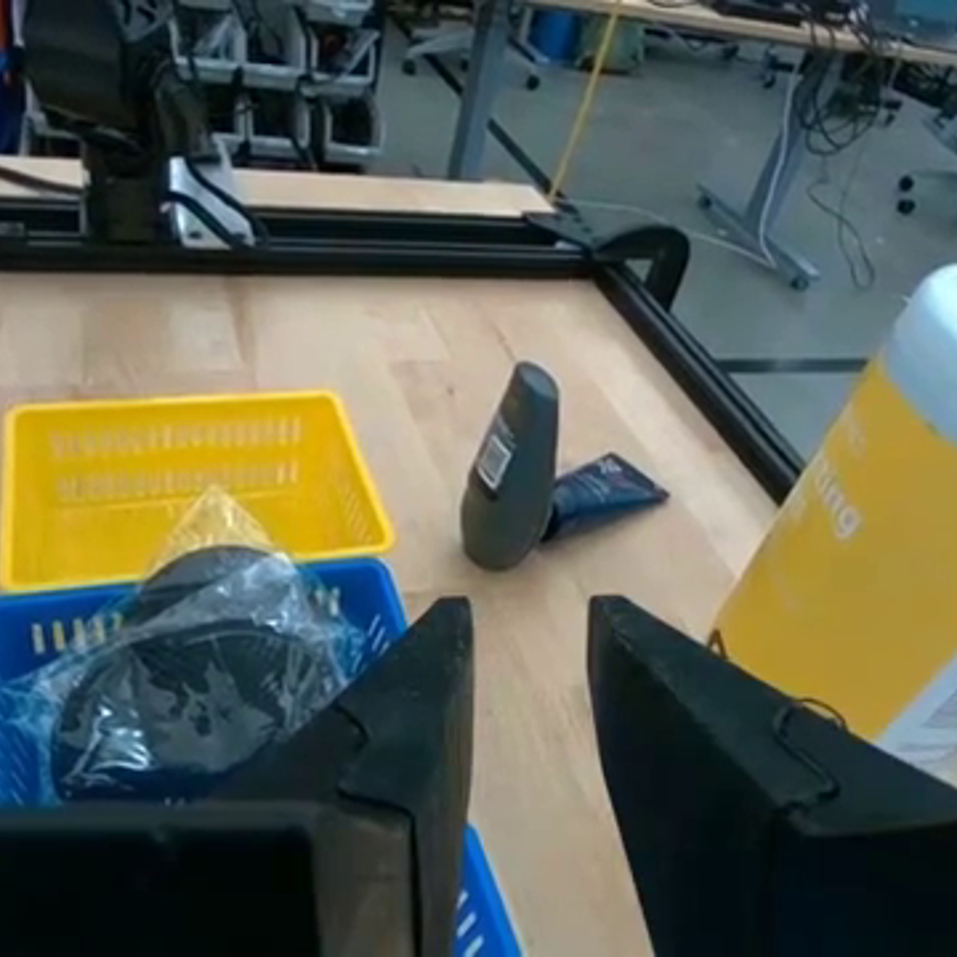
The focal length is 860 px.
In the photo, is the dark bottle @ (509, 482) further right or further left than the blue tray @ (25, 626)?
right

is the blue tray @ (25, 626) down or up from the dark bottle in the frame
down

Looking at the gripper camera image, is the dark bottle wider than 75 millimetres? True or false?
false

